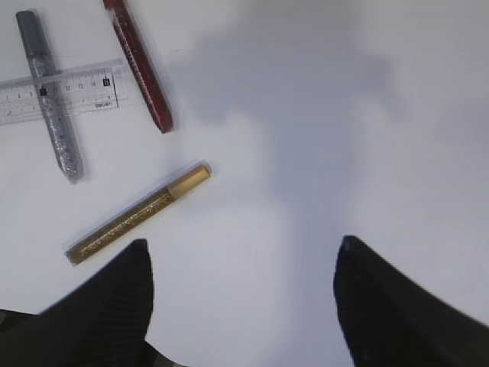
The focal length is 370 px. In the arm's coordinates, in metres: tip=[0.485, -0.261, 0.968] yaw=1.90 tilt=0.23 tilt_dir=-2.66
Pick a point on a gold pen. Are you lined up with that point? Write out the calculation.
Gold pen: at (137, 213)
Spot straight below the gripper: (246, 158)
Error right in the image ≈ -0.083 m
Error up in the image ≈ -0.042 m
Image right, in the arm's axes = (cos(yaw), sin(yaw)) = (cos(1.90), sin(1.90)) = (-0.323, 0.946)
Image up, in the arm's axes = (-sin(yaw), cos(yaw)) = (-0.946, -0.323)
Move = error right × image right + error up × image up = -0.083 × (-0.323, 0.946) + (-0.042) × (-0.946, -0.323) = (0.067, -0.065) m
Target = tip + move = (0.485, -0.261) + (0.067, -0.065) = (0.552, -0.326) m
Length of the move = √(0.067² + (-0.065)²) = 0.093 m
Lined up (within 0.02 m)? 0.093 ≥ 0.02, so no
